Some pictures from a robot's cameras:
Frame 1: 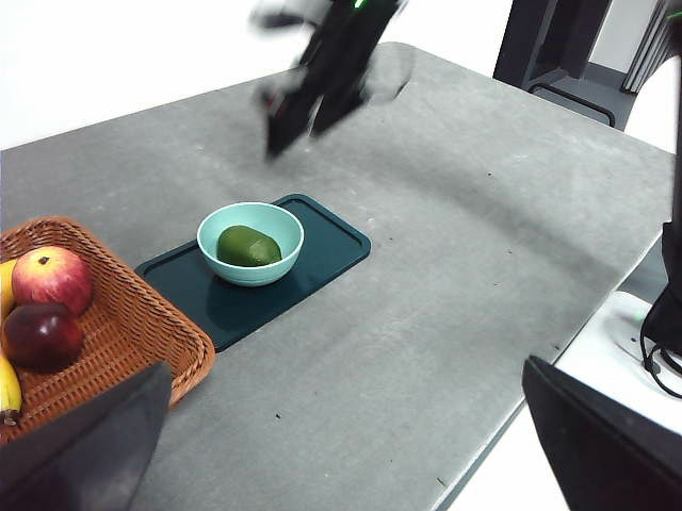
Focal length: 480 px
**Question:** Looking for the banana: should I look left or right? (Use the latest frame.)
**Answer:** left

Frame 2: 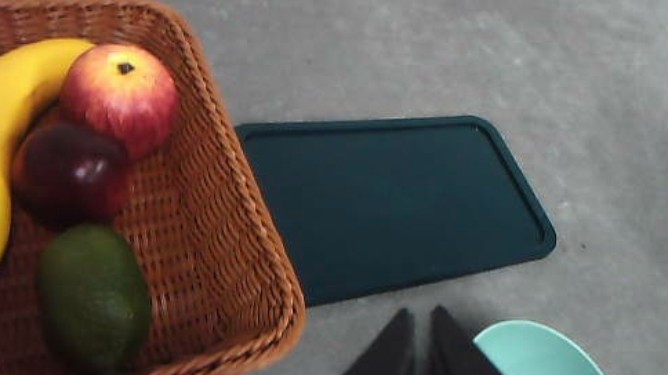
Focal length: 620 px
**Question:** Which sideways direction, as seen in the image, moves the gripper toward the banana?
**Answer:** left

